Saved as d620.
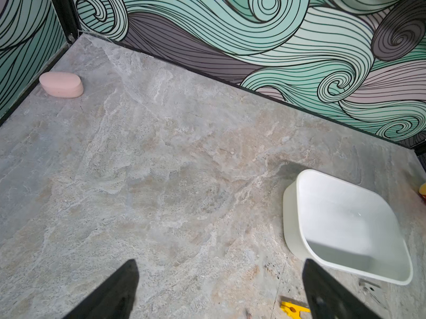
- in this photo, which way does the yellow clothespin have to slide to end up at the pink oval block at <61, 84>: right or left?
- left
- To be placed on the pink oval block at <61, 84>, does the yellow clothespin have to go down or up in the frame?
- up
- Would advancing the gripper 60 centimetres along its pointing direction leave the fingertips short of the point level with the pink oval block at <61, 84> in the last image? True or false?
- false
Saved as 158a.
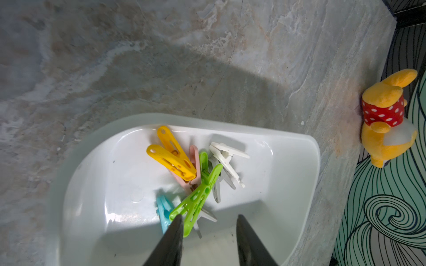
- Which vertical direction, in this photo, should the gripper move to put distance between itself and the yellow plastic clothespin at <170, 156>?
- down
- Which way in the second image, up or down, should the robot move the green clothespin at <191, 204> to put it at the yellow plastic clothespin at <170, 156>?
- up
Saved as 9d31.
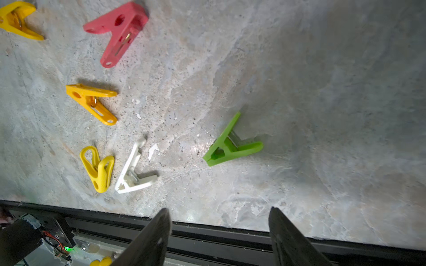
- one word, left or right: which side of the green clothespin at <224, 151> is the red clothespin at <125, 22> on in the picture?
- left
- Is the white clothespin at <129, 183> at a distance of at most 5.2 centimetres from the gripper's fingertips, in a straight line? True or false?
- false
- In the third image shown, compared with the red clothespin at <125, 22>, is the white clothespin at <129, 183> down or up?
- down
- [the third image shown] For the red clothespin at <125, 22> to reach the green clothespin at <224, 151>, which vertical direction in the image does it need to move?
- down
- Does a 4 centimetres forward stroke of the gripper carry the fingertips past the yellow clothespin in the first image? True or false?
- false
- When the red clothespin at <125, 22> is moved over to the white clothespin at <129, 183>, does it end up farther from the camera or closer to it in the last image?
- farther
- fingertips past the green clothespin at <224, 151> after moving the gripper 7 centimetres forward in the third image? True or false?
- true
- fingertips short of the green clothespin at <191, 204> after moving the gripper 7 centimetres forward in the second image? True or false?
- false
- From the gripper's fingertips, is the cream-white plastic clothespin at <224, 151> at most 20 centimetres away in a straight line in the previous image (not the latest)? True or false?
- true
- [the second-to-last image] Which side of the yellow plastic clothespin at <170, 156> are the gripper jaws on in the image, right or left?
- right
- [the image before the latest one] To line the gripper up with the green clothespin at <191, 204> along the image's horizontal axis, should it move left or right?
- left
